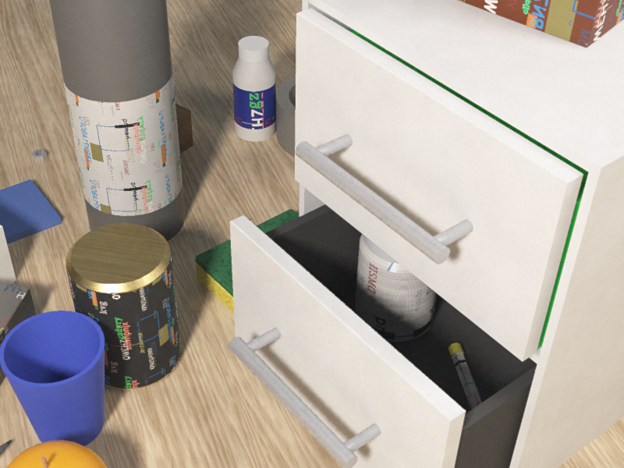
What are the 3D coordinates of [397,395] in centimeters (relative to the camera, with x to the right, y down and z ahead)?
(5.1, 9.7, 55.3)

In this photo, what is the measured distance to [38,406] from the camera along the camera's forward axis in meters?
0.619

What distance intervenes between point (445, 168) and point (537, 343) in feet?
0.380

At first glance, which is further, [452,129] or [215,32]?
[215,32]

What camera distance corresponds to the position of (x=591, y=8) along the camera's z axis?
0.520 metres

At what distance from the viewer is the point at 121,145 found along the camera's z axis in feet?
2.467

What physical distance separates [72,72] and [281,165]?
0.873ft

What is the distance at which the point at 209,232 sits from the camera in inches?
33.36

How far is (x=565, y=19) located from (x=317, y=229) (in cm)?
24.7

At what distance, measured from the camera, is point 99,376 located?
631 millimetres

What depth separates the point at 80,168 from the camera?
0.794 meters

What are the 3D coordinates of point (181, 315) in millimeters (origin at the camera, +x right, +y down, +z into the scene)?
(-108, 67, 766)

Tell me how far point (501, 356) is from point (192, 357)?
0.800 ft

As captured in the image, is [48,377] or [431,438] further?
[48,377]

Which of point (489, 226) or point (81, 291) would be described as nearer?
point (489, 226)

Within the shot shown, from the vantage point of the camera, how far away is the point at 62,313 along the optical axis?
2.134ft

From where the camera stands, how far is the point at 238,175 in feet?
2.995
